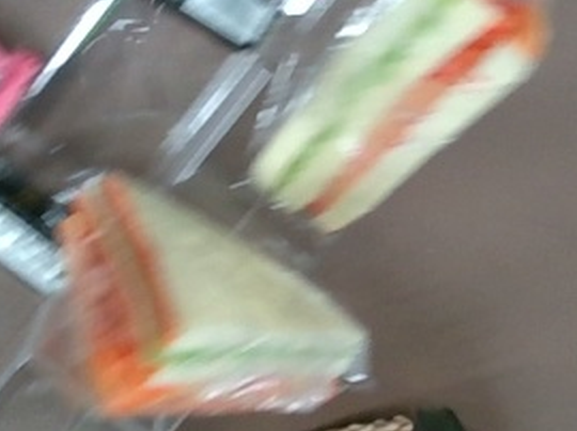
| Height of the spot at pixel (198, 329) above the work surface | 256 mm. |
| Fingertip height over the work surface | 368 mm. |
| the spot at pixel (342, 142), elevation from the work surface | 197 mm. |
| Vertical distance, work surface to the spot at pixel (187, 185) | 0 mm. |
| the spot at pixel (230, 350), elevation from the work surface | 243 mm. |
